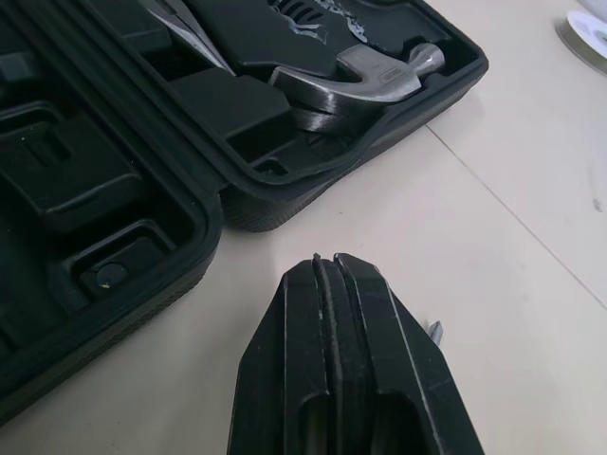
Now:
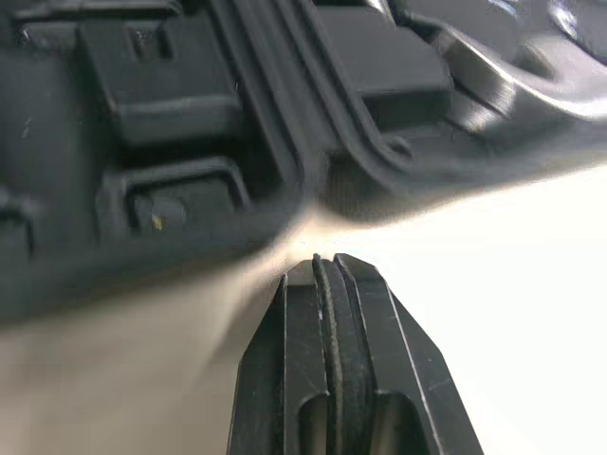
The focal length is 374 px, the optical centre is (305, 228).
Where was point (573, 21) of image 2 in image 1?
[362, 31]
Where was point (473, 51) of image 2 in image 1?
[295, 77]
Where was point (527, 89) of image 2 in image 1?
[344, 94]
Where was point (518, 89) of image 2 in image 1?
[337, 96]
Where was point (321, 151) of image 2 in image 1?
[215, 192]
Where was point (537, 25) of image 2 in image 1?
[342, 42]
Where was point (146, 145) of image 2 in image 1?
[77, 231]
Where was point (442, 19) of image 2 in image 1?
[269, 59]
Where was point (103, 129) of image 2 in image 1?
[34, 230]
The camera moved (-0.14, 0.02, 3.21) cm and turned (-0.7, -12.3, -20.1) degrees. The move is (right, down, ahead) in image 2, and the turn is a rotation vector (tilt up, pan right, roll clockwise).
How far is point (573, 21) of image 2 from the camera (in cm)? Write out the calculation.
Match in image 1: (362, 31)
Lens distortion: small
Corrected for the turn = (362, 31) rotated by (0.7, 12.3, 20.1) degrees = (520, 58)
Shift in x = 520 − 573 = -53 px
Pixels from centre = 520 − 305 = 215 px
Depth = (focal length × move right − pixels from centre × move ahead) ÷ shift = (374 × (-0.14) − 215 × 3.21) ÷ (-53) = (-52.36 − 690.15) ÷ (-53) = -742.51 ÷ (-53) = 14.0 cm
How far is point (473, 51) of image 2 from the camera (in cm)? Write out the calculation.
Match in image 1: (295, 77)
Lens distortion: small
Corrected for the turn = (295, 77) rotated by (0.7, 12.3, 20.1) degrees = (431, 87)
Shift in x = 431 − 473 = -42 px
Pixels from centre = 431 − 305 = 126 px
Depth = (focal length × move right − pixels from centre × move ahead) ÷ shift = (374 × (-0.14) − 126 × 3.21) ÷ (-42) = (-52.36 − 404.46) ÷ (-42) = -456.82 ÷ (-42) = 10.9 cm
